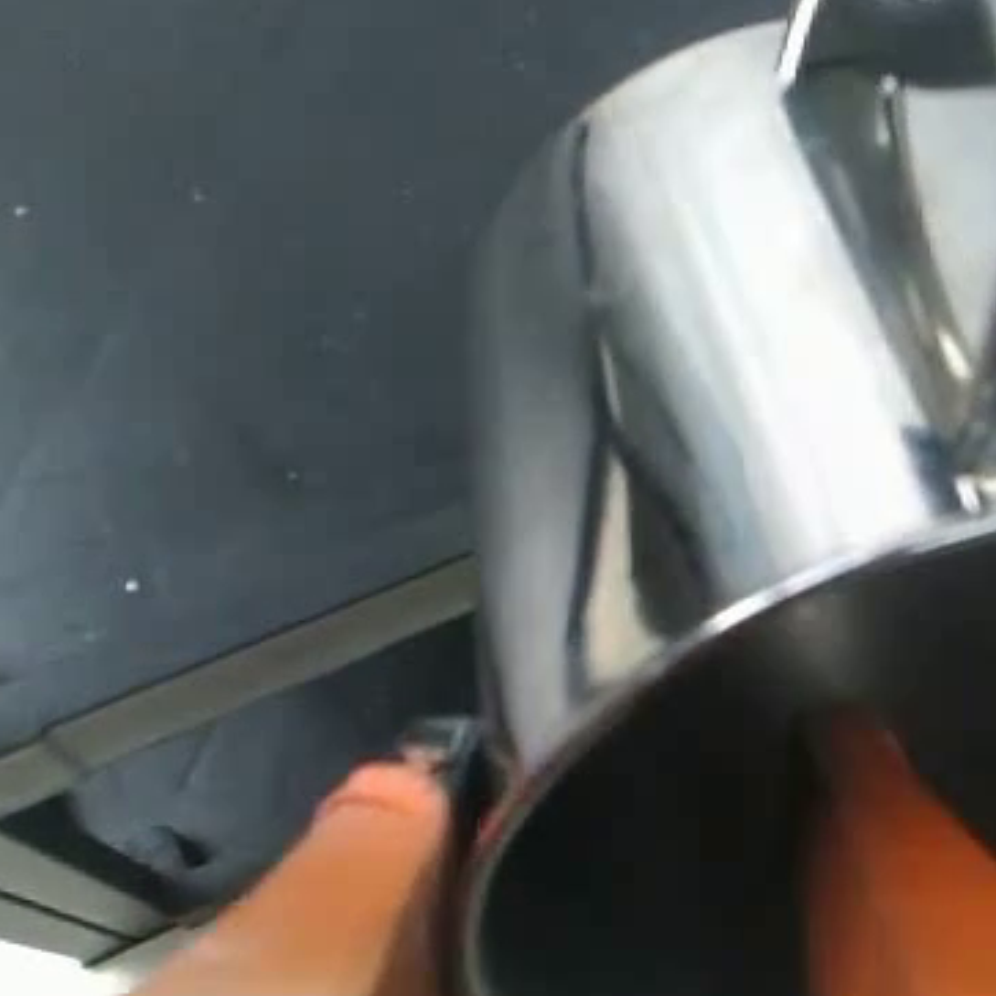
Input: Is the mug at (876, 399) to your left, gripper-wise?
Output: No.
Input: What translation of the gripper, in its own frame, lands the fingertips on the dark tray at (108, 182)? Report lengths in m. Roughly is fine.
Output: 0.08 m to the left, 0.04 m up, 0.10 m forward.
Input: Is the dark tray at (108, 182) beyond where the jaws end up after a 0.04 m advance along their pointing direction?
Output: Yes.
